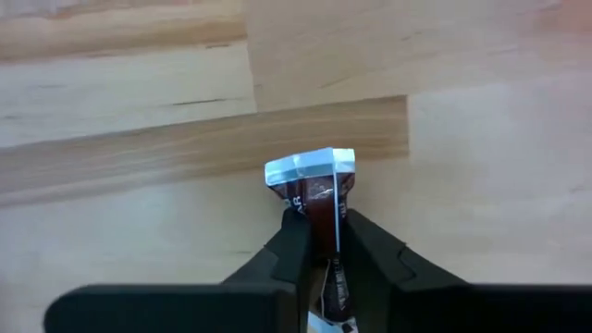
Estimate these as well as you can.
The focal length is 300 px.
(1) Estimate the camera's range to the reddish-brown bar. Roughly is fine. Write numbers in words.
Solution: Ten centimetres
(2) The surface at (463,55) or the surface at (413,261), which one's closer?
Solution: The surface at (413,261)
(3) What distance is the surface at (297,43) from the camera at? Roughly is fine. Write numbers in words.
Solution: Ten centimetres
